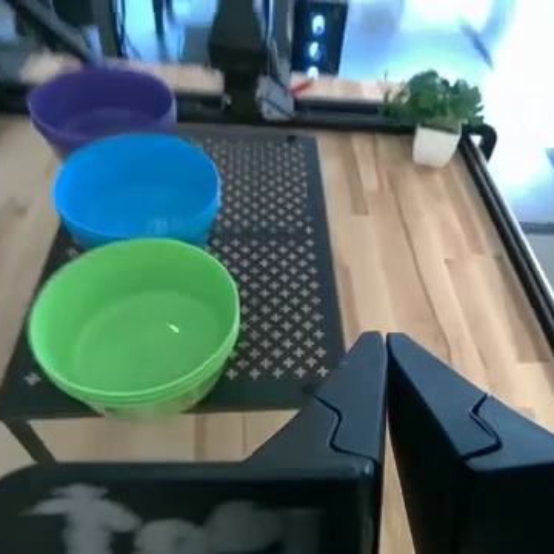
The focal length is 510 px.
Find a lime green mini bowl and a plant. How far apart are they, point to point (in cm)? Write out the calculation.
Lime green mini bowl: at (137, 313), depth ≈ 34.6 cm
Plant: at (434, 102), depth ≈ 71.1 cm
Difference in the image plane ≈ 38.0 cm
Depth difference = 71.1 − 34.6 = 36.5 cm
Total distance = √(difference in the image plane² + depth difference²) = √(38.0² + 36.5²) = 52.7 cm
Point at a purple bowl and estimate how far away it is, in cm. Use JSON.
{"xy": [99, 102], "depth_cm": 48.3}
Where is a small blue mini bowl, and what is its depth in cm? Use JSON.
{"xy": [137, 186], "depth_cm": 43.3}
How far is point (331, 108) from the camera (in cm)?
85.6
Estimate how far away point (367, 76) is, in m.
2.797
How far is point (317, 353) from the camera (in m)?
0.368
